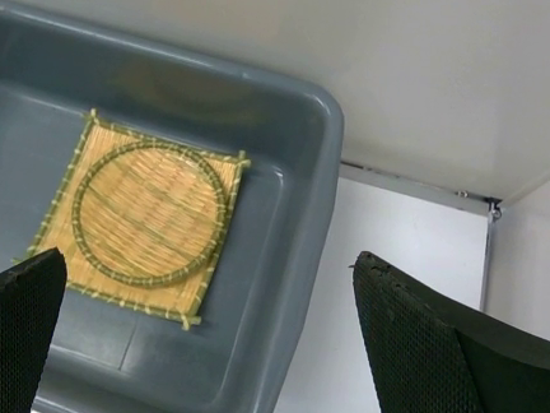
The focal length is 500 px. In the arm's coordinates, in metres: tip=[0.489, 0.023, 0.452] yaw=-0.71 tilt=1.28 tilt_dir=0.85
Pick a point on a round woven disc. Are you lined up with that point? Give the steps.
Round woven disc: at (149, 205)
Spot straight below the gripper: (211, 369)
Gap right in the image ~ -0.077 m
Gap up in the image ~ 0.178 m
Image right, in the arm's axes = (cos(yaw), sin(yaw)) = (cos(-0.71), sin(-0.71)) = (0.758, -0.652)
Image up, in the arm's axes = (-sin(yaw), cos(yaw)) = (0.652, 0.758)
Move = gap right * image right + gap up * image up = -0.077 * (0.758, -0.652) + 0.178 * (0.652, 0.758) = (0.058, 0.185) m
New position = tip + move = (0.489, 0.023) + (0.058, 0.185) = (0.547, 0.208) m
Distance to move = sqrt(0.058**2 + 0.185**2) = 0.194 m
Lined up (within 0.02 m)? 0.194 >= 0.02, so no
